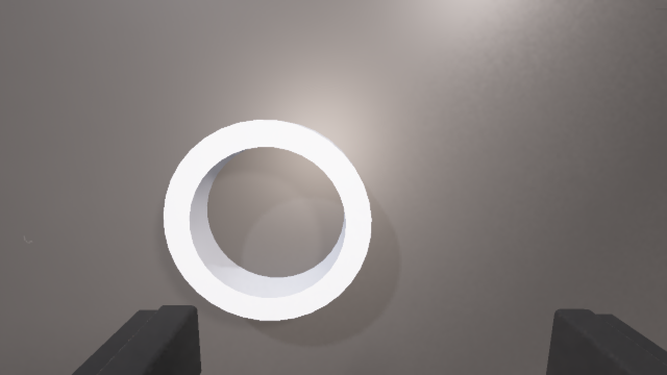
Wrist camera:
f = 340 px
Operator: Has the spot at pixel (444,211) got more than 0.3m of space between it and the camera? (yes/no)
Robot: no
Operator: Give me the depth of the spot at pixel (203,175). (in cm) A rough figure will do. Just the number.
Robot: 16
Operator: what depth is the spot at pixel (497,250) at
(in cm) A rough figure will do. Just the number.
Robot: 19
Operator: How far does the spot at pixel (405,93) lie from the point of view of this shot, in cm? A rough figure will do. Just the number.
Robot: 18
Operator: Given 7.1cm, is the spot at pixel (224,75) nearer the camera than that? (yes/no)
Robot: no
